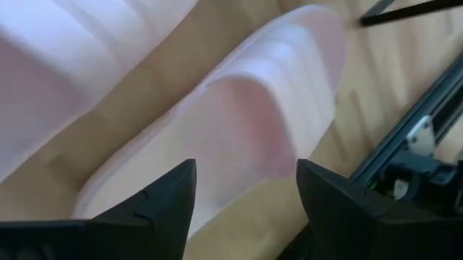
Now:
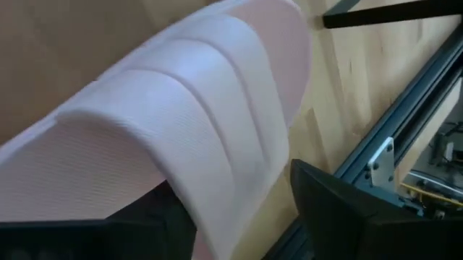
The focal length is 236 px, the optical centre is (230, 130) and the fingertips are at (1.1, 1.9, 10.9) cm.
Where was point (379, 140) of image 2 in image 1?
[417, 118]
